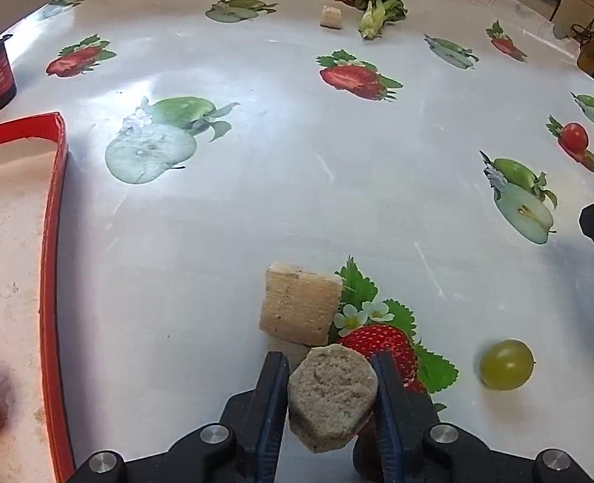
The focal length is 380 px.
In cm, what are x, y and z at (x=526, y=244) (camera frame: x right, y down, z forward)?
(15.7, 0.0, 22.4)

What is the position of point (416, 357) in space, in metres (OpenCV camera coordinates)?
(0.057, 0.055, 0.167)

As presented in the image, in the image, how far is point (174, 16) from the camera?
0.36 metres

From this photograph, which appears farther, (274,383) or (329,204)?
(329,204)

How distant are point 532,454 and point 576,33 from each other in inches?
61.23

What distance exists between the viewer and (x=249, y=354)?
15.7cm

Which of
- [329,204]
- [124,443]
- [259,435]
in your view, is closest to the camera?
[259,435]

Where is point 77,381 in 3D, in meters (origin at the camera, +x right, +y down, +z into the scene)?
(-0.098, 0.059, 0.137)

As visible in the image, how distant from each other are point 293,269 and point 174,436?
0.279ft

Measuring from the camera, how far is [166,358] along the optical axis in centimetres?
15.1

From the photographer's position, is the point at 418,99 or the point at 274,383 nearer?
the point at 274,383

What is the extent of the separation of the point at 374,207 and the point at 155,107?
0.17m

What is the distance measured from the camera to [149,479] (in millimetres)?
67

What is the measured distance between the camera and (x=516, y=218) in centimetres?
23.7

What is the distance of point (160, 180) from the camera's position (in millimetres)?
209

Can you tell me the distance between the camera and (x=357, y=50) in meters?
0.35

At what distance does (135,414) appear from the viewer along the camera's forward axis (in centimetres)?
13.4

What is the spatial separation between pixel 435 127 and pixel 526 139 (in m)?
0.11

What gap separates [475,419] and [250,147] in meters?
0.20

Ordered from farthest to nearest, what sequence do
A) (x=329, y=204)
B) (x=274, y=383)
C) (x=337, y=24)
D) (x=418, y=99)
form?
(x=337, y=24) → (x=418, y=99) → (x=329, y=204) → (x=274, y=383)

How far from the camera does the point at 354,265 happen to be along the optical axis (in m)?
0.19

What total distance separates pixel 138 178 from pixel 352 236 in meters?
0.13

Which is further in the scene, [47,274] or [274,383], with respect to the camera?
[47,274]
